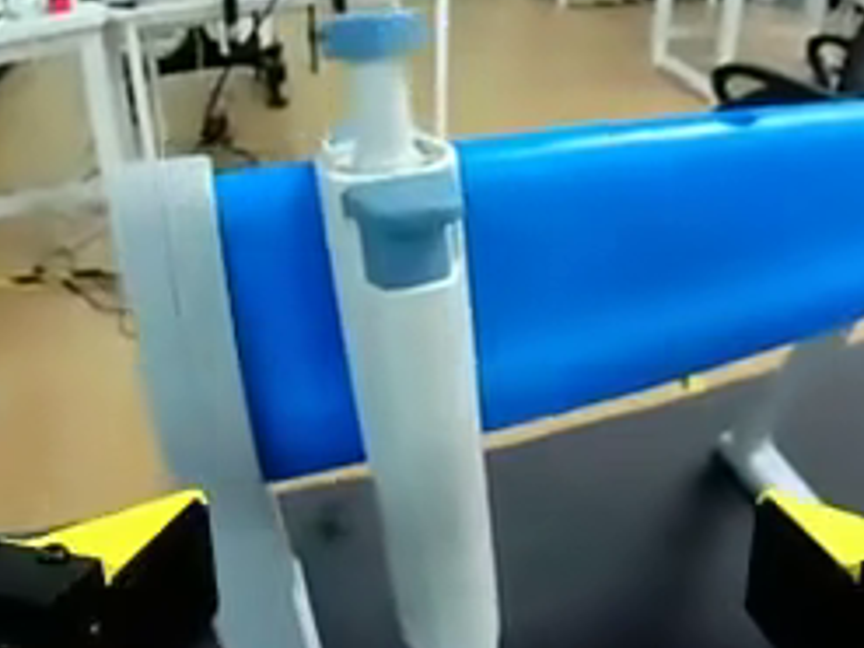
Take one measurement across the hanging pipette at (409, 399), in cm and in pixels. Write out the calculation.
Actual size: about 2.3 cm
Endpoints: (356, 405), (478, 393)
Size in the image = sqrt((478 - 356)^2 + (405 - 393)^2) = 123 px
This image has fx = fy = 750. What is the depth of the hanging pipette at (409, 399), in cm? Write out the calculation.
Distance = focal length * actual size / size in the image = 750 * 2.3 / 123 = 14.0 cm
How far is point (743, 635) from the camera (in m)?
0.321
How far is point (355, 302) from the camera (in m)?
0.128
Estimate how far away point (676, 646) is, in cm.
31.8
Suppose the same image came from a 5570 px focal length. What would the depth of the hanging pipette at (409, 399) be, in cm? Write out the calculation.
Distance = focal length * actual size / size in the image = 5570 * 2.3 / 123 = 104.2 cm
